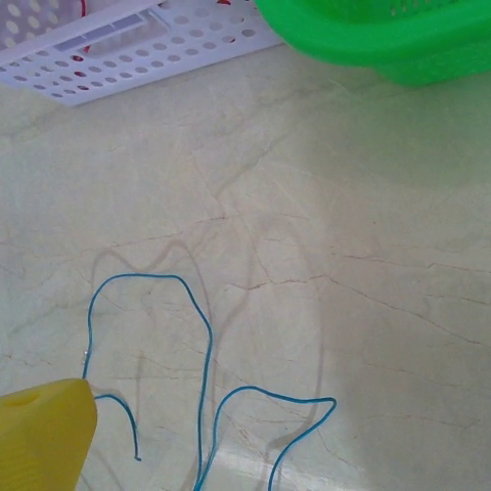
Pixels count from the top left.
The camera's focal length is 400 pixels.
how far is the green basket at 418,41 in front of gripper along the direction its pointing
A rough figure will do.
around 0.09 m
Determine if the end effector, advanced 0.5 m along its pointing direction, would still be short of the white basket at 37,45. Return a boolean.
false
In this wrist-cam shot, is the white basket at 37,45 on the left or the right side of the fingers?
left
Please say whether the green basket at 418,41 lies to the right of the robot's hand. Return a boolean.
true
